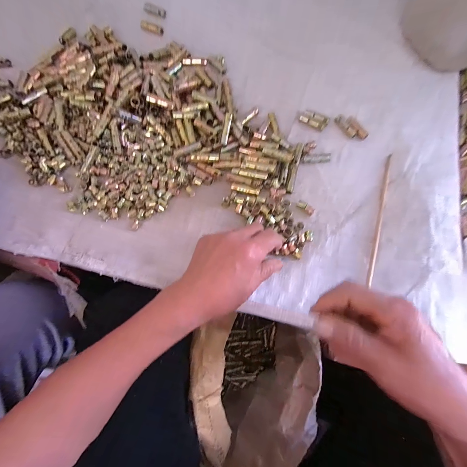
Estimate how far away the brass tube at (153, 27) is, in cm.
41.6
